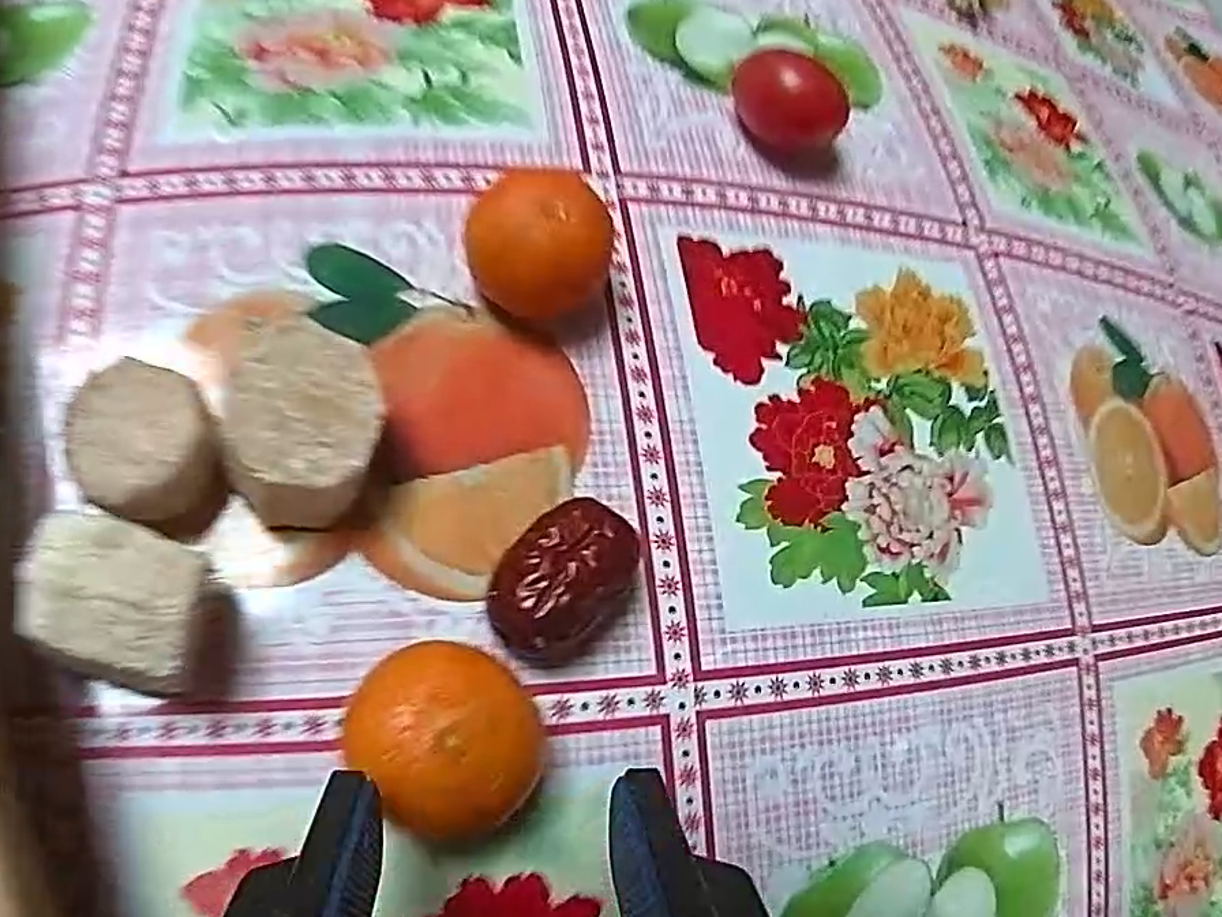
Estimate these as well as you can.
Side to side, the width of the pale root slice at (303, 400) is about 0.028 meters.
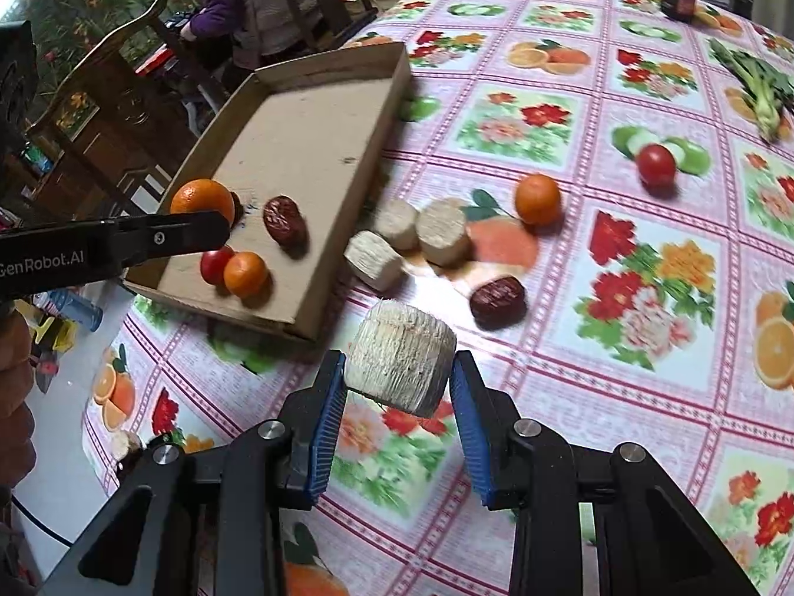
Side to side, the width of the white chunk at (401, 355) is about 0.031 meters.
